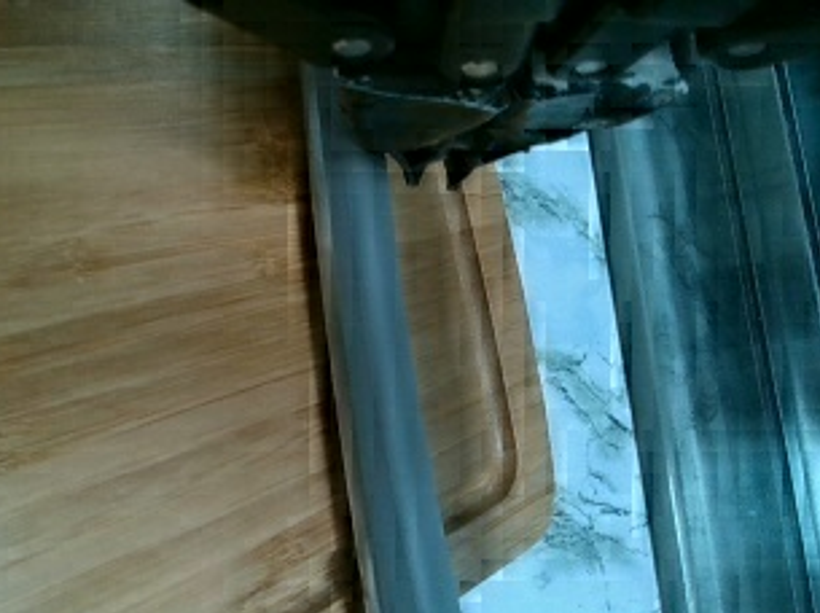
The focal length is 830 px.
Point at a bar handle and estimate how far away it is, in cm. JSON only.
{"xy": [377, 404], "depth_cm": 17.1}
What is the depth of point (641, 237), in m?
0.302
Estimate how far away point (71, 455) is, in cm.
14.5
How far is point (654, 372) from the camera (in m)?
0.293
